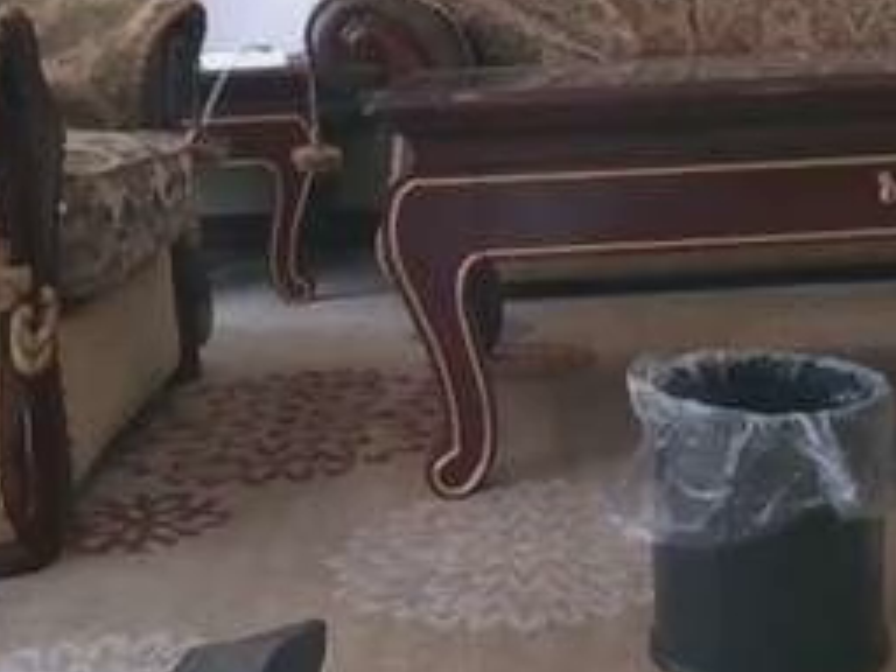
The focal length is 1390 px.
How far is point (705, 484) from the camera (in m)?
1.199
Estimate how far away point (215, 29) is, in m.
3.574
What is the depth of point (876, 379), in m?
1.279
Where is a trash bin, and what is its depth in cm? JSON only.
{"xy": [761, 477], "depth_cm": 117.7}
